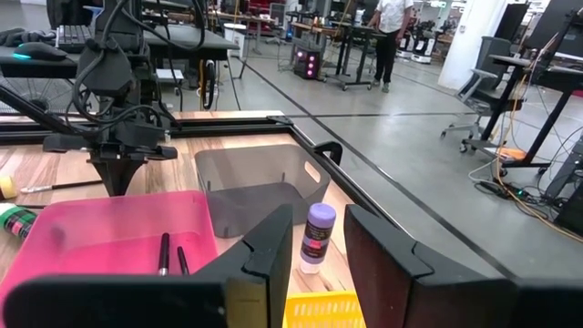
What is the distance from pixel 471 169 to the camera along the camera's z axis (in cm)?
290.6

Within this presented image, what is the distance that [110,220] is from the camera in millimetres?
385

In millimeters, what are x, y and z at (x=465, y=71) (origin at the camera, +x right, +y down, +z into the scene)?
(3315, -1779, 5589)

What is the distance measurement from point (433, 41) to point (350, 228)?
23.083ft

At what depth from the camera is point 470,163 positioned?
303.5cm

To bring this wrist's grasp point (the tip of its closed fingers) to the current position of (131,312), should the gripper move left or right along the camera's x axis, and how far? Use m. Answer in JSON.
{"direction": "left", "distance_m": 0.030}

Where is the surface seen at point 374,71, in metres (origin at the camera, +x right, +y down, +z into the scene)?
(1.571, -1.765, 5.576)

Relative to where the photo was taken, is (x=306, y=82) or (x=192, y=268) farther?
(x=306, y=82)

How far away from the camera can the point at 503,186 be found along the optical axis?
2598mm

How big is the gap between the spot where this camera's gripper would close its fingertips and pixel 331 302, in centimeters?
23.7

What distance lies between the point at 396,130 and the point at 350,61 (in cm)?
261.3

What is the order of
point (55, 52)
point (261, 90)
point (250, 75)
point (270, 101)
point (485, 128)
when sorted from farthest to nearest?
point (250, 75) > point (261, 90) > point (270, 101) > point (485, 128) > point (55, 52)

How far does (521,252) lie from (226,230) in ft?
7.302

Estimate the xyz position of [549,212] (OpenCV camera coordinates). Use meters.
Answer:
(2.103, 0.388, 2.391)

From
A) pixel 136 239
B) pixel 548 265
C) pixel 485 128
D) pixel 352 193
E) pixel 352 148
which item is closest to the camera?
pixel 136 239

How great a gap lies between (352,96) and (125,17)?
4.437m

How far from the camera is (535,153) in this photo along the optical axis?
283.5cm

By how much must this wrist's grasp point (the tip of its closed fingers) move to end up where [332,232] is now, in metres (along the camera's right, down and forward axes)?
(0.057, 0.091, 0.373)

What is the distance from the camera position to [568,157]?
236.6cm

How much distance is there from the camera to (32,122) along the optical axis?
0.626m

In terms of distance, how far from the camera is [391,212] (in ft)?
6.839

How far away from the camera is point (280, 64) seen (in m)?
5.735

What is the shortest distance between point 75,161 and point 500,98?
3.694 meters

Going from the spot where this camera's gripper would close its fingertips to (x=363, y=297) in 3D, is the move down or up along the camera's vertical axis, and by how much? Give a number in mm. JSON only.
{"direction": "down", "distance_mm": 19}

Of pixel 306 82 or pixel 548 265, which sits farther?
pixel 306 82

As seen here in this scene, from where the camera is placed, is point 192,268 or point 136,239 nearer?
point 192,268

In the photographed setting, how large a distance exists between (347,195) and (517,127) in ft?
12.975
